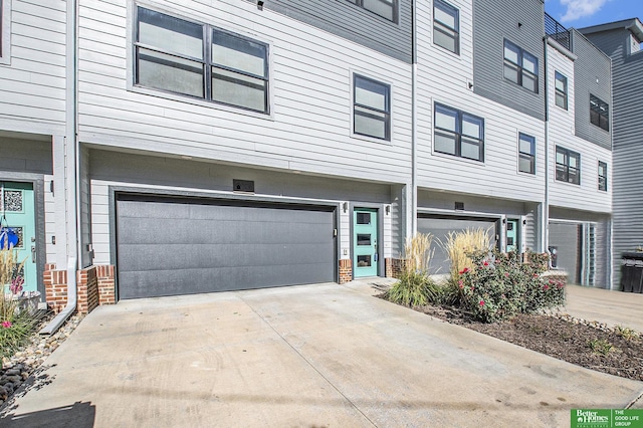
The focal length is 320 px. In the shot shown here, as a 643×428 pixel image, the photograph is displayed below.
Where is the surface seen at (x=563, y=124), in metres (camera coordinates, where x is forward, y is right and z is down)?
(12.54, 9.55, -3.55)

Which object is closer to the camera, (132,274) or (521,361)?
(521,361)

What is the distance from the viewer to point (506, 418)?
2398mm

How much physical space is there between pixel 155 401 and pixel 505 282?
192 inches

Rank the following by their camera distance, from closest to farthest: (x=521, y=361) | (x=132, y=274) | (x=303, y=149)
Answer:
(x=521, y=361) < (x=132, y=274) < (x=303, y=149)

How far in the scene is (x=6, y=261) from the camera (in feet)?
12.6

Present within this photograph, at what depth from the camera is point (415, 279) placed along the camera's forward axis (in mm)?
6035

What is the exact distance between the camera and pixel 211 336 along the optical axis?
13.3ft

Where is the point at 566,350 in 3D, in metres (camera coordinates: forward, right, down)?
(3.73, 2.87, 1.60)

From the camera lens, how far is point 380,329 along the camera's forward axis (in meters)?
4.44

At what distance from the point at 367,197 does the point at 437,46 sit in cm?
489

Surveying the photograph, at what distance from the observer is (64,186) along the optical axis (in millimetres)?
4770

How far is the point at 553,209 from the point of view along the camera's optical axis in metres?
12.9

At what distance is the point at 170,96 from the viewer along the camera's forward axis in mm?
5566

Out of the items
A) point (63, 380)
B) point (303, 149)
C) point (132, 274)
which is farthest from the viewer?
point (303, 149)

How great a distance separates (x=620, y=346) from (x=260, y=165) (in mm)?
6069

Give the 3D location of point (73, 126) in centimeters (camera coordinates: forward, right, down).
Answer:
(486, -379, -135)

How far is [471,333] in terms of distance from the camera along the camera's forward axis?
4352mm

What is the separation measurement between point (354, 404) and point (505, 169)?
33.9 ft

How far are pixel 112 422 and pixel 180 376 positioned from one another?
706mm

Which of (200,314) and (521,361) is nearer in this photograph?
(521,361)

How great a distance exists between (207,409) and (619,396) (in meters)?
3.43

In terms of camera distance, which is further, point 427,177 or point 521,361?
point 427,177
